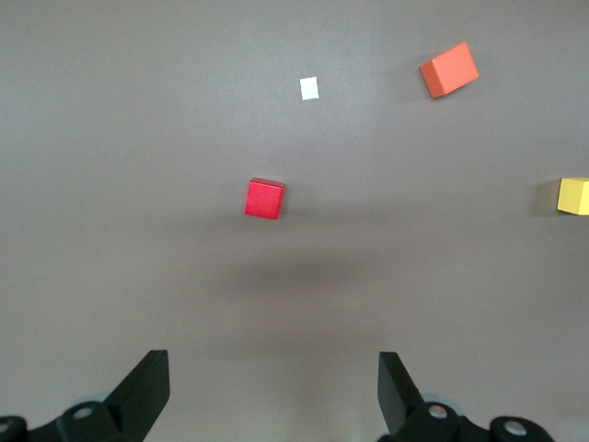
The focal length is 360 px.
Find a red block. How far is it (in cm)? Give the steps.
Position in the image: (264, 192)
Edge pixels: (261, 216), (267, 180)
Size in the image = √((267 - 261)² + (216 - 180)²) = 36 px
True size ≈ 5.2 cm
Distance = focal length × true size / size in the image = 360 × 5.2 / 36 = 52.0 cm
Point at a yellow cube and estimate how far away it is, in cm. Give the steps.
Position in the image: (573, 197)
Edge pixels: (573, 178), (573, 213)
Size in the image = 213 - 178 = 35 px
True size ≈ 5.2 cm
Distance = focal length × true size / size in the image = 360 × 5.2 / 35 = 53.5 cm
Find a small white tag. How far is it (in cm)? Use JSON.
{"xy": [309, 89], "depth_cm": 51.6}
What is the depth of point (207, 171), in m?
0.54
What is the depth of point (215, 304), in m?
0.60
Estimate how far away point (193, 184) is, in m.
0.55
